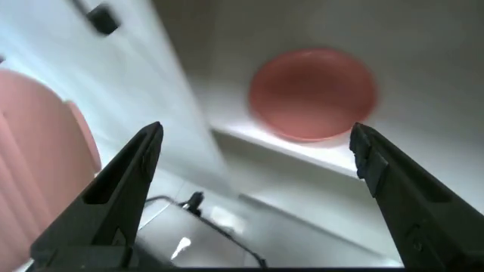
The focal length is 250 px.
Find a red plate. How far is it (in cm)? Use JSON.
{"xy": [314, 92], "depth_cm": 35.3}
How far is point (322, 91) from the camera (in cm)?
35.1
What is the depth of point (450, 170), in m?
0.265
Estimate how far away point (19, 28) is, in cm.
27.8
